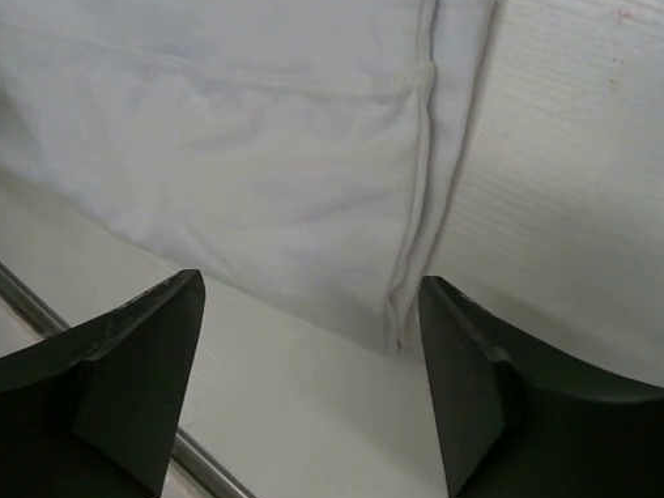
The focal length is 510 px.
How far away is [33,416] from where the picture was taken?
66mm

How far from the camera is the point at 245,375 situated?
0.295 metres

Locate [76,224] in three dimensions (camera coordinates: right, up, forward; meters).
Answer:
(-0.176, 0.017, 0.349)

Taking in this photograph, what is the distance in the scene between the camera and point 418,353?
0.763ft

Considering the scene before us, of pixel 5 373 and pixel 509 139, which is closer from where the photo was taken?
pixel 5 373

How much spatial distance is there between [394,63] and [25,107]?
282 mm

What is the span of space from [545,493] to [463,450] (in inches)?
1.41

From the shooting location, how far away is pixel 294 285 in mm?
260

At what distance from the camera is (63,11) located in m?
0.308

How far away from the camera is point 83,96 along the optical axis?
31.6 centimetres

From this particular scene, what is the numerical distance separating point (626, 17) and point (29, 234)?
397mm

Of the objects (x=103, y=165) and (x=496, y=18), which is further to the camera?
(x=103, y=165)

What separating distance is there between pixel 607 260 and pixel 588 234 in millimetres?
11

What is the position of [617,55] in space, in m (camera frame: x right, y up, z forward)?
(0.097, 0.066, 0.170)

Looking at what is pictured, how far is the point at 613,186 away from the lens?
0.178 metres

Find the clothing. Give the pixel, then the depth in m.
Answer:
[239,106], 0.251 m

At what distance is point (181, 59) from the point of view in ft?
0.869

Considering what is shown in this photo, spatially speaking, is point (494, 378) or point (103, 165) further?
point (103, 165)
